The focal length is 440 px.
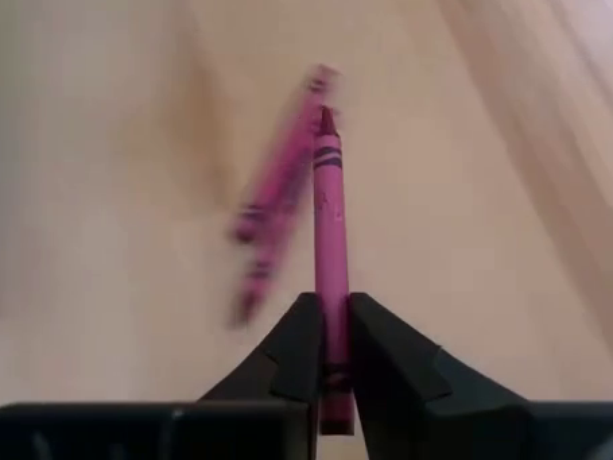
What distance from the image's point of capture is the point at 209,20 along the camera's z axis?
0.660ft

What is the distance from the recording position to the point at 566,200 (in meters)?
0.17

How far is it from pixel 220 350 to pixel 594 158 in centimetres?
15.9

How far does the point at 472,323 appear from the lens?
148 mm

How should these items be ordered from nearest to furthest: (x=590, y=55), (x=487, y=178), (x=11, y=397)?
(x=11, y=397)
(x=487, y=178)
(x=590, y=55)

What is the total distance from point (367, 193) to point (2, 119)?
15.7 cm

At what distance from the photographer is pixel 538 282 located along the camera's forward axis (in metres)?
0.15

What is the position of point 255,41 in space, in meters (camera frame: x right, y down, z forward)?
(-0.023, -0.085, 0.196)

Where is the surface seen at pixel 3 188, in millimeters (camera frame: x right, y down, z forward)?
(-121, -17, 170)

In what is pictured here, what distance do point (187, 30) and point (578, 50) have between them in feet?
0.57

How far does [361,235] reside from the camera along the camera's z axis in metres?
0.16

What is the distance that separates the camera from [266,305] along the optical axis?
0.495 feet

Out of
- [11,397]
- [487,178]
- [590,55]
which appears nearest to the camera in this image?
[11,397]

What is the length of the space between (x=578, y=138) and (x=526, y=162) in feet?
0.08

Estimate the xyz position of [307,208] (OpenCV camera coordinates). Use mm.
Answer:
(0, -8, 163)

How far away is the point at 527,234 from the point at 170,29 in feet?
0.58

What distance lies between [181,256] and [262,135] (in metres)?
0.06

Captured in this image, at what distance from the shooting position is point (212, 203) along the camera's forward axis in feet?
0.55

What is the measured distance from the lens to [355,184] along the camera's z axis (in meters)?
0.17

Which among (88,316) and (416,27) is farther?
(416,27)

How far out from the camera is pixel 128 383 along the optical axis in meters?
0.14

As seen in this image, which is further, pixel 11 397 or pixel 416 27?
pixel 416 27

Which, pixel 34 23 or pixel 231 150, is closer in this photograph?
pixel 231 150
